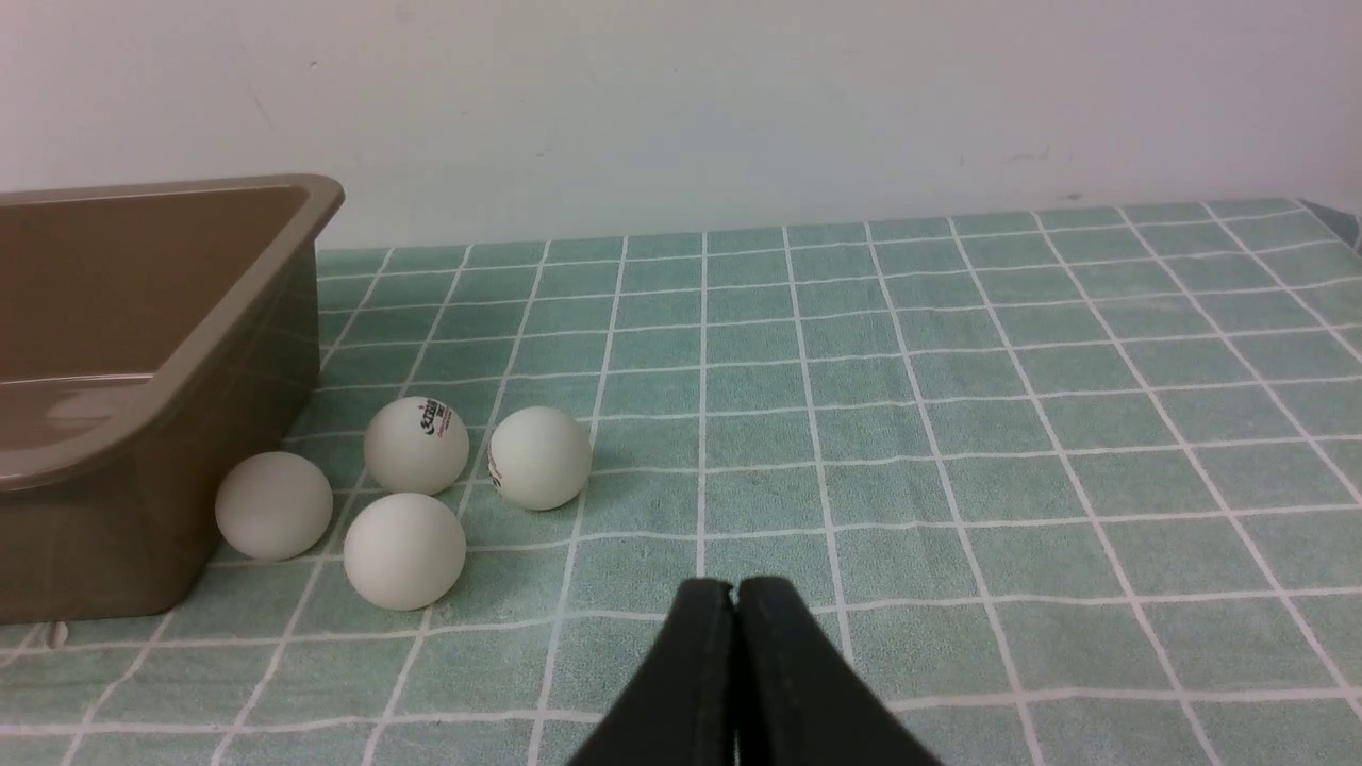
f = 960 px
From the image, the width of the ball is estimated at 4.0 cm.
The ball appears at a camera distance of 32.2 cm.
